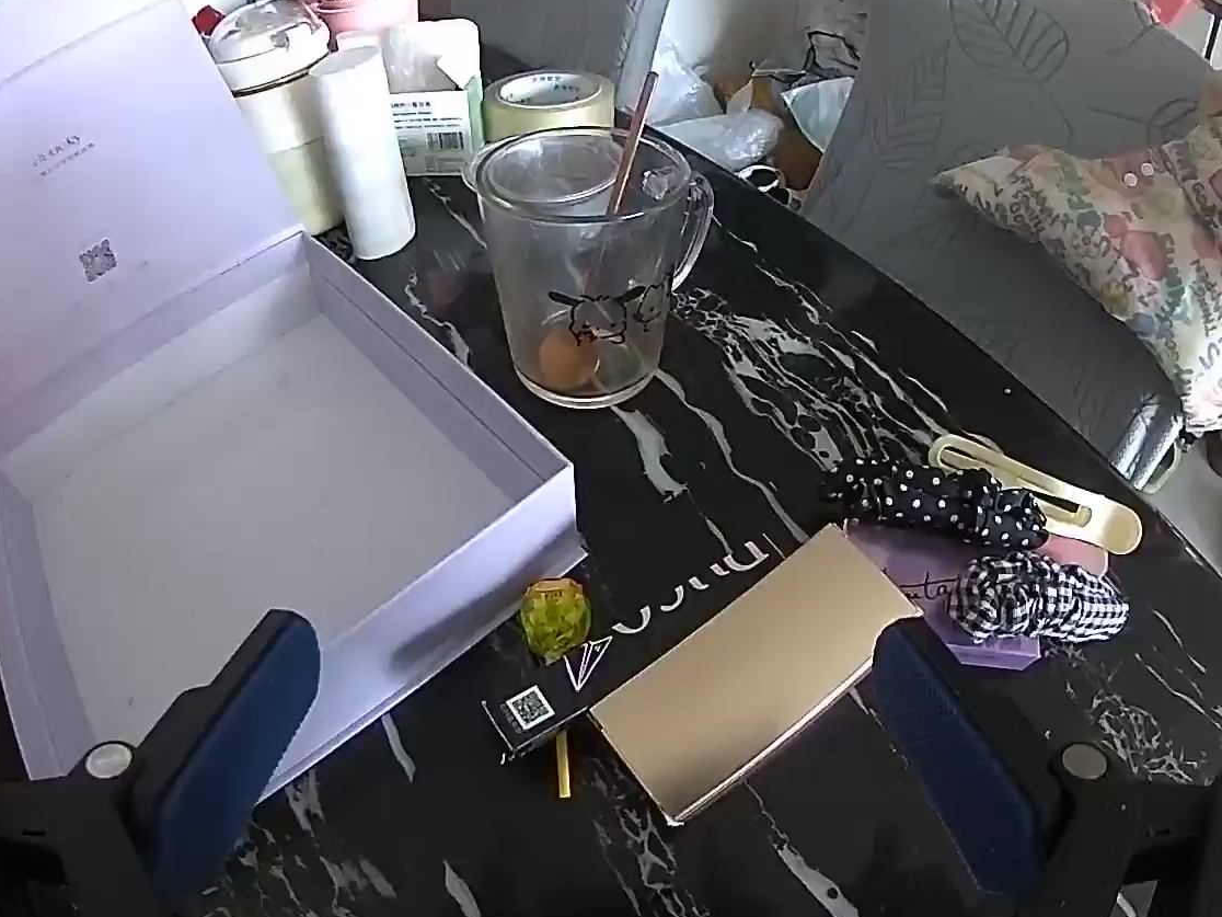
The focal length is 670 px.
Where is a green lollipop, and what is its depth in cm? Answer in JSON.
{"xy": [557, 612], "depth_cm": 22.4}
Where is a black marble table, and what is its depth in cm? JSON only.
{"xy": [700, 360], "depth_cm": 34.1}
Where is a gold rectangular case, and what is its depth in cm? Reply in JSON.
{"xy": [744, 672], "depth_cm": 18.8}
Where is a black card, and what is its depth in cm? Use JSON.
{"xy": [557, 695], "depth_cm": 19.2}
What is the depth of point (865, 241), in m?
0.555
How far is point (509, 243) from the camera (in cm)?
25.1
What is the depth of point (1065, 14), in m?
0.378
